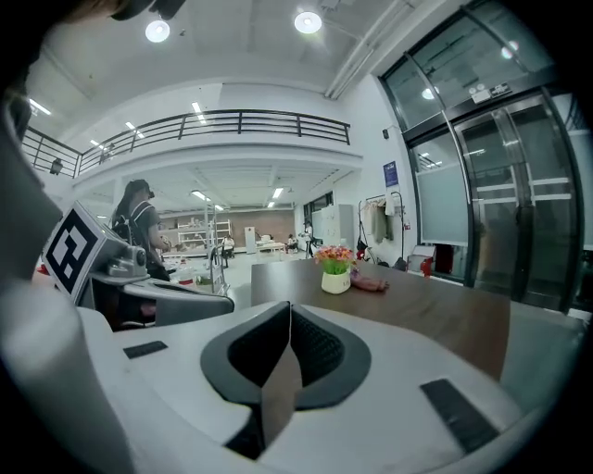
the surface at (x=264, y=218) depth estimate = 19 ft
depth to the surface at (x=308, y=151) = 8 ft
the surface at (x=313, y=116) depth estimate = 9 ft
spatial distance the surface at (x=235, y=180) to the surface at (x=274, y=112) = 7 ft
distance from the surface at (x=308, y=151) to the surface at (x=264, y=218) = 12 ft
estimated depth of the surface at (x=235, y=180) = 12 ft
